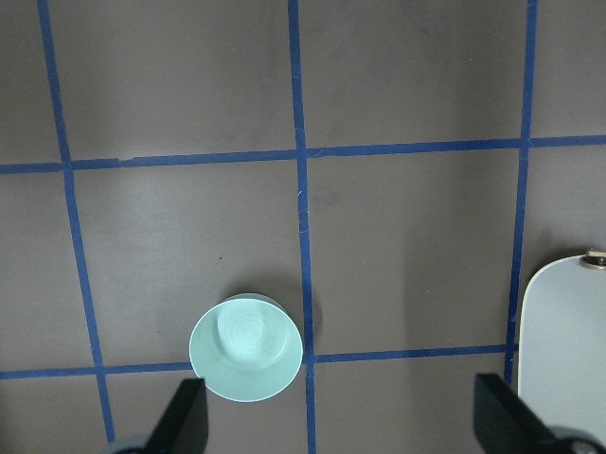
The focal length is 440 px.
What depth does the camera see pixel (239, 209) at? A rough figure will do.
47 centimeters
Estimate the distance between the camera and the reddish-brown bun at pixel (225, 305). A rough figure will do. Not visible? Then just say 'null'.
null
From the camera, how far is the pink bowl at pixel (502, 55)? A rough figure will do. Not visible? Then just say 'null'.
null
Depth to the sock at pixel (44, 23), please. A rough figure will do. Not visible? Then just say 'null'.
null
